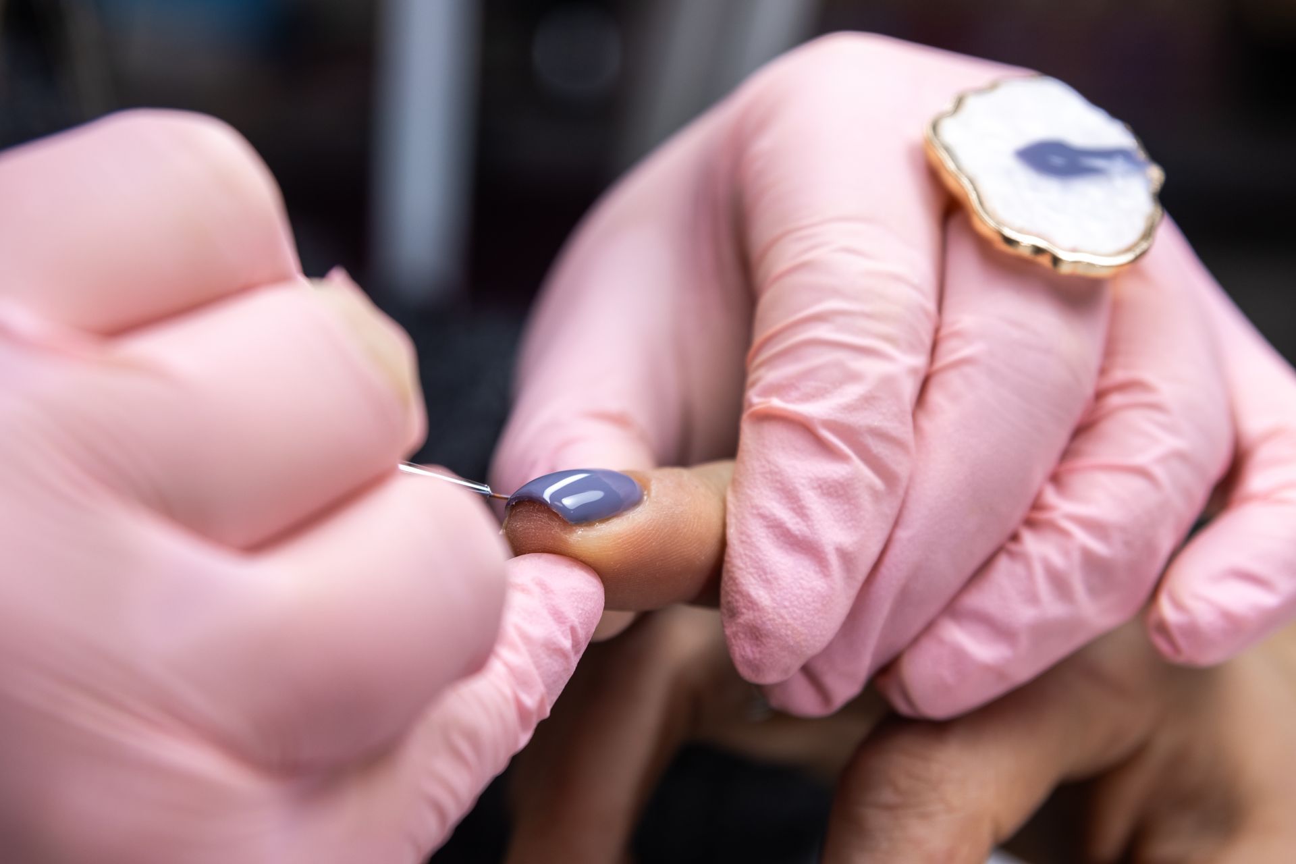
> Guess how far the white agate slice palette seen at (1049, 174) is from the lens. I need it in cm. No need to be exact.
Around 17 centimetres.
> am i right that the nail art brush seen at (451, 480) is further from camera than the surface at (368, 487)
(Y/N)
Y.
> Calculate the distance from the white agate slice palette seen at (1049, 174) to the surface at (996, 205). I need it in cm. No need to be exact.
I get 1 centimetre.
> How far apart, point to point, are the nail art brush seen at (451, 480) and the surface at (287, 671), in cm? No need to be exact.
Around 4 centimetres, point to point.
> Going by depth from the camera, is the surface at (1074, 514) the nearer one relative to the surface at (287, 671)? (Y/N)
N.
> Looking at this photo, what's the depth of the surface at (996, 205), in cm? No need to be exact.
17 centimetres or so.
